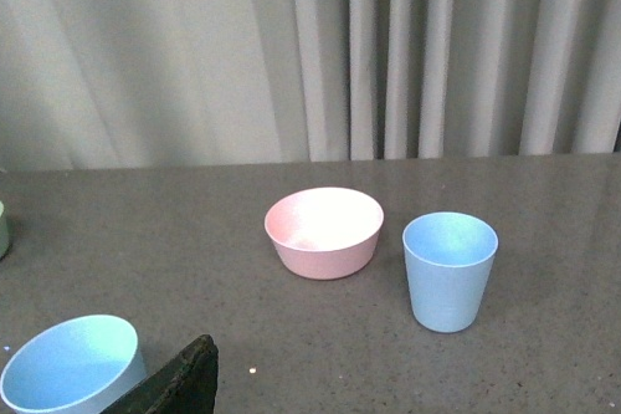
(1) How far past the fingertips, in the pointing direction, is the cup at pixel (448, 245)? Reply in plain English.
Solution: Ignoring sideways offset, the cup at pixel (448, 245) is ahead of the fingertips along the gripper's pointing direction by 30.7 cm.
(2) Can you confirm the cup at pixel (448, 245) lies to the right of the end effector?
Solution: yes
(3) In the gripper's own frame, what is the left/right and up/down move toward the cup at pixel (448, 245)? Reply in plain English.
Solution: Aligning the claw with the cup at pixel (448, 245) in the gripper frame takes 5.4 cm right and 16.2 cm down.
